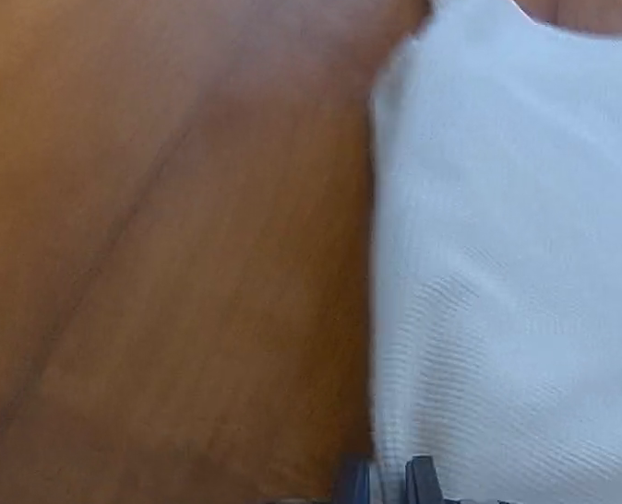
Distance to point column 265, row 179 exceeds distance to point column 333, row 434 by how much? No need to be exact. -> 3cm
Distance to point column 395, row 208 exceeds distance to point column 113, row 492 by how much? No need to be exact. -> 4cm
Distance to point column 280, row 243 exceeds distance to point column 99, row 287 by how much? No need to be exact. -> 3cm
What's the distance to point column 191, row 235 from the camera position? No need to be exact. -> 19cm
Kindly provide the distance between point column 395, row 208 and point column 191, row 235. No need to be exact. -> 6cm
